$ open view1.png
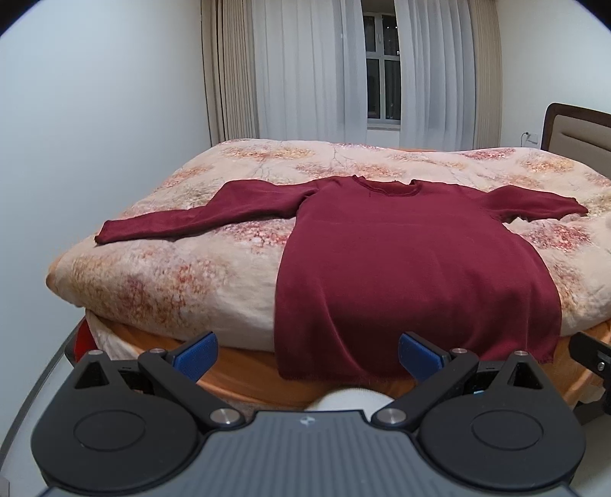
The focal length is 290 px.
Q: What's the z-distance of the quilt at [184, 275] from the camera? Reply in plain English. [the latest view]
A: Looking through the camera, the quilt at [184, 275] is about 33.8 cm away.
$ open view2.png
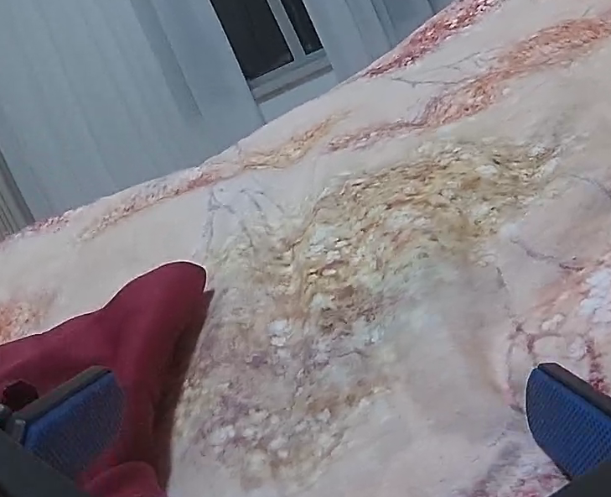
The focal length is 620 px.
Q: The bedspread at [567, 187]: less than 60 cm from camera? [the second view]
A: Yes
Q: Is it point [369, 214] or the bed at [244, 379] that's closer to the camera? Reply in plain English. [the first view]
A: Of point [369, 214] and the bed at [244, 379], the lower depth value goes to the bed at [244, 379].
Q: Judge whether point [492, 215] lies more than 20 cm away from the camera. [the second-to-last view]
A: Yes
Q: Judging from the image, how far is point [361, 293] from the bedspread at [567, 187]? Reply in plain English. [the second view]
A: Point [361, 293] and the bedspread at [567, 187] sit about 9.3 cm from each other.
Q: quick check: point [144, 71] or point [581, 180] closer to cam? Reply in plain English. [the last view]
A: Comparing how far point [144, 71] and point [581, 180] are from the camera, the nearer is point [581, 180].
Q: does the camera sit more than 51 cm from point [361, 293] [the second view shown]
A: No
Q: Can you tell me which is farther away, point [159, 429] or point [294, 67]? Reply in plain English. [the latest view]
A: Comparing how far point [159, 429] and point [294, 67] are from the camera, the farther is point [294, 67].
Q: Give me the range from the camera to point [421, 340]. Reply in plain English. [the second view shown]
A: Seen from the camera, point [421, 340] lies at a depth of 19.3 cm.
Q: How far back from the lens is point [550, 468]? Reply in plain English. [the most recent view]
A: Looking through the camera, point [550, 468] is about 11.8 cm away.
